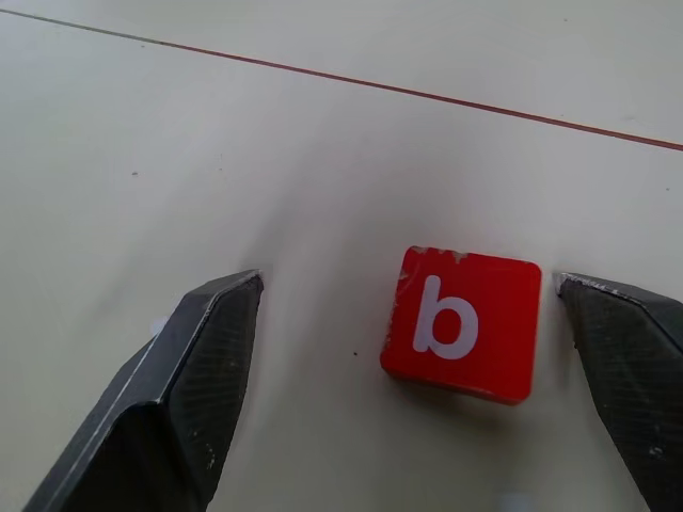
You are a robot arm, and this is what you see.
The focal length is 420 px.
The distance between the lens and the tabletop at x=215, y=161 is 13.3 cm.
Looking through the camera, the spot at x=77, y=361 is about 10.4 cm away.
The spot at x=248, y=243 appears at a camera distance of 11.6 cm.
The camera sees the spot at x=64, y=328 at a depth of 10.9 cm.
